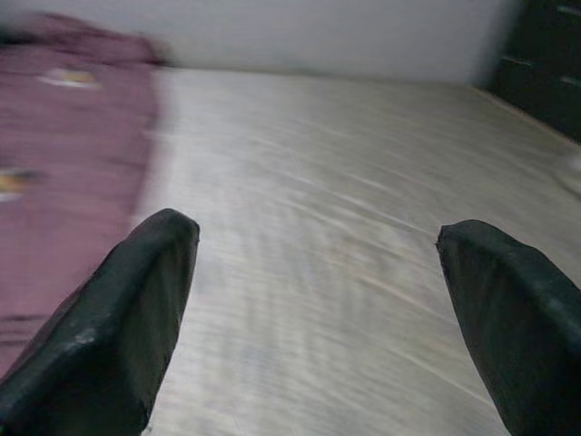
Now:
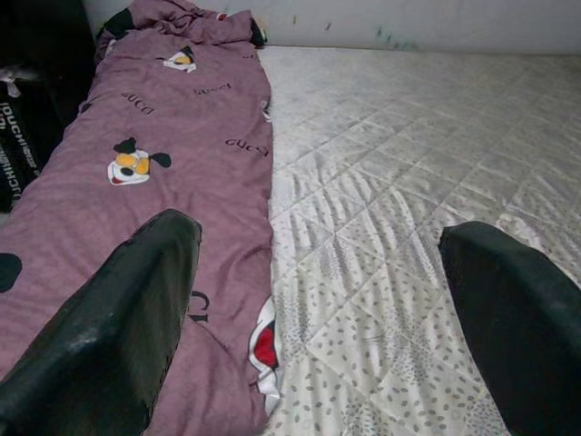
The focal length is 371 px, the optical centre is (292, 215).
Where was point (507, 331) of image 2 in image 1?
on the gripper
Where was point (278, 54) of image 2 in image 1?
[175, 75]
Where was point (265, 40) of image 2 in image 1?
[162, 60]
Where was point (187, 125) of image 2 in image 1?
[54, 142]
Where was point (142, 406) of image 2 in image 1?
on the gripper
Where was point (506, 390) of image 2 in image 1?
on the gripper
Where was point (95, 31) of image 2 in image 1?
out of view
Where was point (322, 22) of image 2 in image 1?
[222, 45]
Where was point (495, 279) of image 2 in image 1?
on the gripper
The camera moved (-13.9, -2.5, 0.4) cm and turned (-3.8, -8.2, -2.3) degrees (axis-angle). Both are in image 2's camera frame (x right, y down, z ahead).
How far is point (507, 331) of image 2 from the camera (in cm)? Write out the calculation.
Match in image 1: it moves with the camera, so can't triangulate
Estimated depth ≈ 7.2 cm
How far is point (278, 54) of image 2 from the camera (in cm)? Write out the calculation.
Match in image 1: (175, 75)
Lens distortion: small
With the camera's turn undone = (175, 75) rotated by (3.8, 8.2, 2.3) degrees = (235, 48)
Shift in x = 235 - 278 = -43 px
Pixels from centre = 235 - 292 = -57 px
Depth = (focal length × move right - pixels from centre × move ahead) / shift = (371 × (-13.9) - (-57) × 0.4) / (-43) = (-5156.9 - (-22.8)) / (-43) = -5134.1 / (-43) = 119.4 cm
